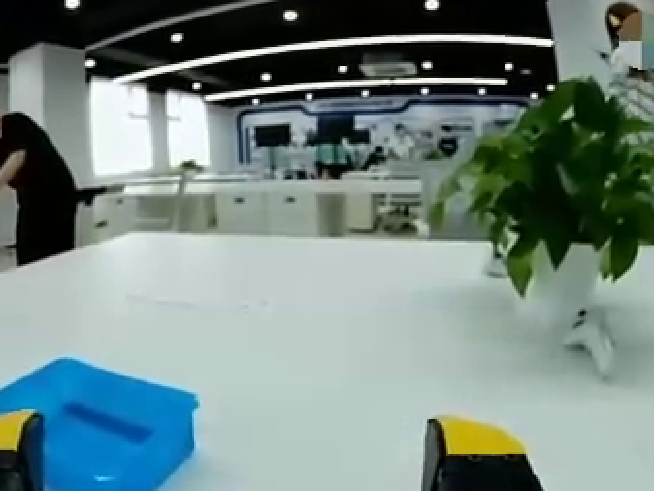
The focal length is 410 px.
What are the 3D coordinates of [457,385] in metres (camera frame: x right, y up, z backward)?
(0.148, -0.151, -0.420)

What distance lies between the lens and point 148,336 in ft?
1.72

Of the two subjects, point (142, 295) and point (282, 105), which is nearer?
point (142, 295)

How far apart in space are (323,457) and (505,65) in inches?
223.98

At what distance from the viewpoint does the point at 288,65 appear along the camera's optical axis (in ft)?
16.98

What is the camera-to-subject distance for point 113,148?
15.045ft

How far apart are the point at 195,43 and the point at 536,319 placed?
5.09m

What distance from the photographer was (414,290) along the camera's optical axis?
0.73m

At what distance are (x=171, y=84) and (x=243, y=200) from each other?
3071mm

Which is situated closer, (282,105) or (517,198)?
(517,198)

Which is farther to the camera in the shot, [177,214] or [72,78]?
[72,78]

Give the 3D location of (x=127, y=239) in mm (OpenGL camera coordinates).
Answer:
(-625, 14, -1185)

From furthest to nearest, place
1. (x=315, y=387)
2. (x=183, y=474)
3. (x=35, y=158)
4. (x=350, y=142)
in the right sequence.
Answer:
(x=350, y=142) → (x=35, y=158) → (x=315, y=387) → (x=183, y=474)

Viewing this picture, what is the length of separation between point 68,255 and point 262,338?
75.9cm

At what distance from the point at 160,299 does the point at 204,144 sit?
16.342ft

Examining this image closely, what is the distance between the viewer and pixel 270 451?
318 mm

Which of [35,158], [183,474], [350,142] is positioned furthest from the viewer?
[350,142]

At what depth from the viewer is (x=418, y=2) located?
374.0cm

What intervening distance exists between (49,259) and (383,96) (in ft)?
16.56

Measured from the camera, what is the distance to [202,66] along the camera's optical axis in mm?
4760

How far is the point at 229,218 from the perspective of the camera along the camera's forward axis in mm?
2890

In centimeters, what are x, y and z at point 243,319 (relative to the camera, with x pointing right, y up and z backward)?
(-12.2, -11.1, -60.0)

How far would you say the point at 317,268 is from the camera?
87.6 cm
